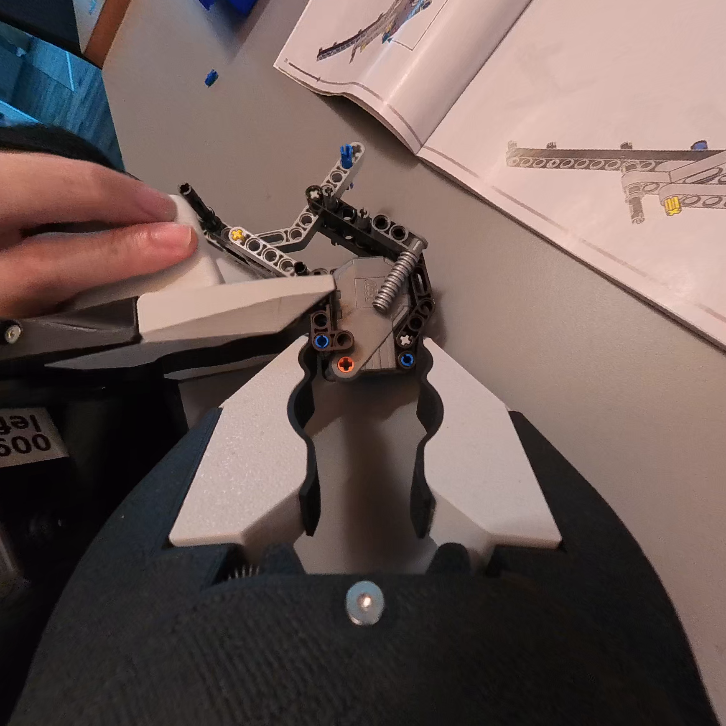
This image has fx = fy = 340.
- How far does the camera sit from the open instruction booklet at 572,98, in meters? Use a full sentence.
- The open instruction booklet at 572,98 lies at roughly 0.136 m from the camera.
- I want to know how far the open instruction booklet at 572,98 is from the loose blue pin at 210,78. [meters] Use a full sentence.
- Measured in 3D, the distance from the open instruction booklet at 572,98 to the loose blue pin at 210,78 is 0.333 m.
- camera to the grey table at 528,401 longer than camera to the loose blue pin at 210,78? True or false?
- False
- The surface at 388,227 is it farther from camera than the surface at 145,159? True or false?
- False
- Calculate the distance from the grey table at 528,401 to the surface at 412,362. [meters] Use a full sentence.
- The distance of the grey table at 528,401 from the surface at 412,362 is about 0.047 m.
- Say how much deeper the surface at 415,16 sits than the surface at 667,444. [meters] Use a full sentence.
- The depth of the surface at 415,16 exceeds that of the surface at 667,444 by 0.052 m.
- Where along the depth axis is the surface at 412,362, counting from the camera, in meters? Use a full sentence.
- The camera sees the surface at 412,362 at a depth of 0.130 m.
